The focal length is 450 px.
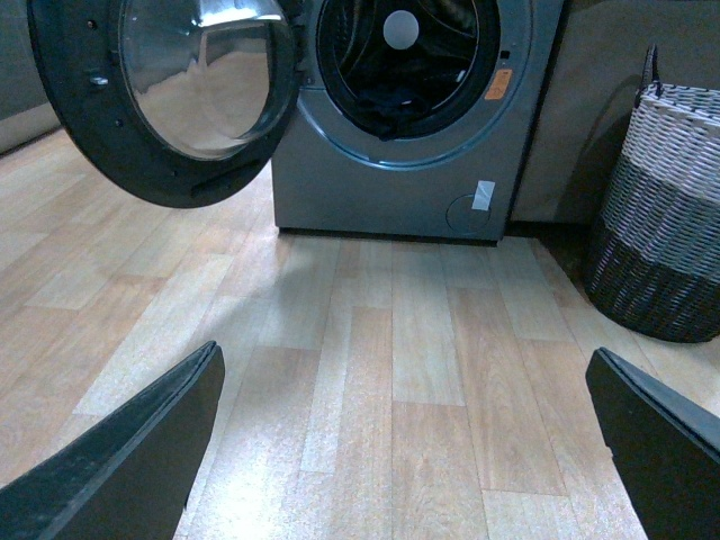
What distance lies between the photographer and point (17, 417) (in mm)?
694

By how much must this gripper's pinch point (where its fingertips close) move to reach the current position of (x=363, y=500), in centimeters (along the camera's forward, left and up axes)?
(52.0, 0.4, -29.2)

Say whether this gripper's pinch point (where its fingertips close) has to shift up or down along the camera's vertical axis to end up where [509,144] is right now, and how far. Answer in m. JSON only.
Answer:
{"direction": "up", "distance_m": 0.326}

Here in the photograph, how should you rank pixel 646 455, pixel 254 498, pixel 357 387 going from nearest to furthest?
pixel 646 455 → pixel 254 498 → pixel 357 387

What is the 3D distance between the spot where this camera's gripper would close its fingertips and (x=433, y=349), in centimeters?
81.8

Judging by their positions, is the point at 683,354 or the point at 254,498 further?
the point at 683,354

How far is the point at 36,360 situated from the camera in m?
0.800

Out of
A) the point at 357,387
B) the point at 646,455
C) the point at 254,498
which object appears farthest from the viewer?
the point at 357,387

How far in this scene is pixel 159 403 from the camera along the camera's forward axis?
7.9 centimetres

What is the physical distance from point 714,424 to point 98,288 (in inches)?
44.02

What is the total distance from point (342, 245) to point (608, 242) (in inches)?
25.07

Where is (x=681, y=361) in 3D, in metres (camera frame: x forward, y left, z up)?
(0.900, -0.651, -0.172)

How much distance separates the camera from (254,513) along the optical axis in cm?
59.6

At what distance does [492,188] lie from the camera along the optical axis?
111.1cm

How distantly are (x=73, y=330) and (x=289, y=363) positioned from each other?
43.8cm

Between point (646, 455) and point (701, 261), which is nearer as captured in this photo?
point (646, 455)

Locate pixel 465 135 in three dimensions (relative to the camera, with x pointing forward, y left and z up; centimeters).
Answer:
(103.7, -24.5, 32.7)

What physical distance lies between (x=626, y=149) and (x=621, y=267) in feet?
0.817

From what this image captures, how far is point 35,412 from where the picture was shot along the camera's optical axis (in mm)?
704

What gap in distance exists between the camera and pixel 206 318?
929 millimetres

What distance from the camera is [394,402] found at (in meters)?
0.777

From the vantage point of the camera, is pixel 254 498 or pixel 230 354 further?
pixel 230 354

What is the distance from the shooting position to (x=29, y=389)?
744 mm

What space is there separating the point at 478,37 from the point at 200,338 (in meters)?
0.848

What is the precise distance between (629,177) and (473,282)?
1.310ft

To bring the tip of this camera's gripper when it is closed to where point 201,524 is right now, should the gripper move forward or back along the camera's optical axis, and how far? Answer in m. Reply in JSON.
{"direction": "forward", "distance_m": 0.476}

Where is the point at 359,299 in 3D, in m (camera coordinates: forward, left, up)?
(1.017, 0.000, -0.052)
